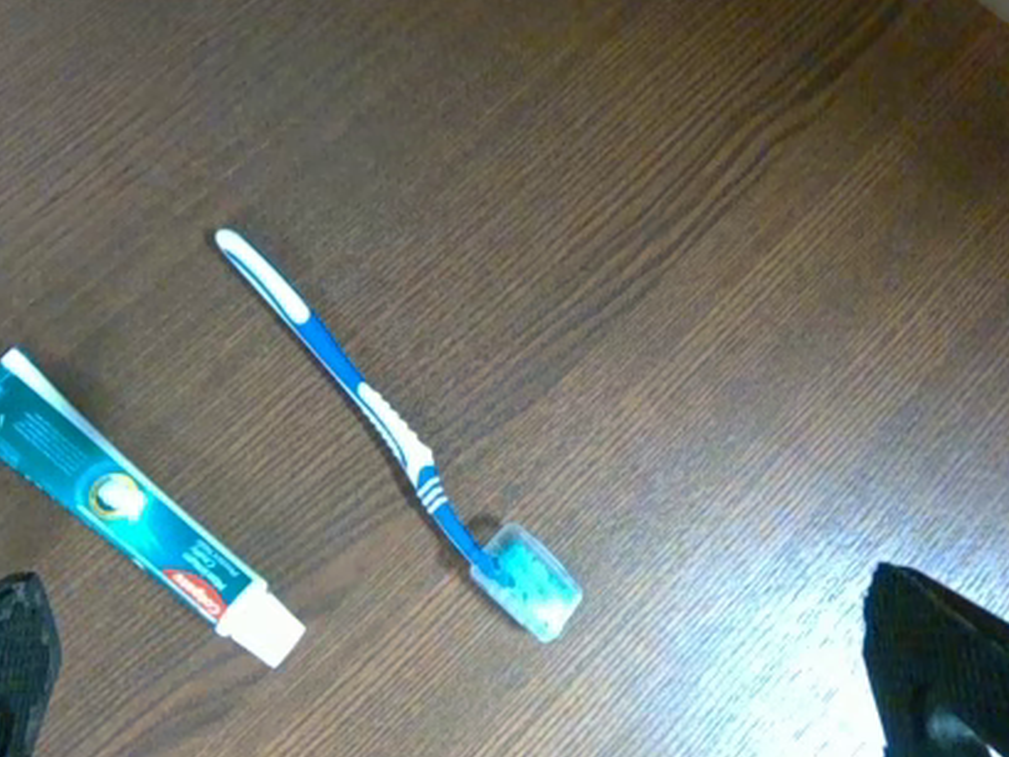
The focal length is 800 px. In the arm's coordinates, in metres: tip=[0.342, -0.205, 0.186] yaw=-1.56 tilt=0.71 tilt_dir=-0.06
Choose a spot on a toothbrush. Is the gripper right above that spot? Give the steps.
Toothbrush: at (408, 440)
Where the gripper would land: (405, 575)
Offset right in the image ≈ 0.000 m
Offset up in the image ≈ 0.046 m
Image right, in the arm's axes = (cos(yaw), sin(yaw)) = (cos(-1.56), sin(-1.56)) = (0.011, -1.000)
Image up, in the arm's axes = (-sin(yaw), cos(yaw)) = (1.000, 0.011)
Move = offset right · image right + offset up · image up = 0.000 · (0.011, -1.000) + 0.046 · (1.000, 0.011) = (0.046, 0.001) m
Goal = tip + move = (0.342, -0.205) + (0.046, 0.001) = (0.388, -0.204) m
Distance to move = √(0.046² + 0.001²) = 0.046 m
Lined up (within 0.02 m)? 0.046 ≥ 0.02, so no
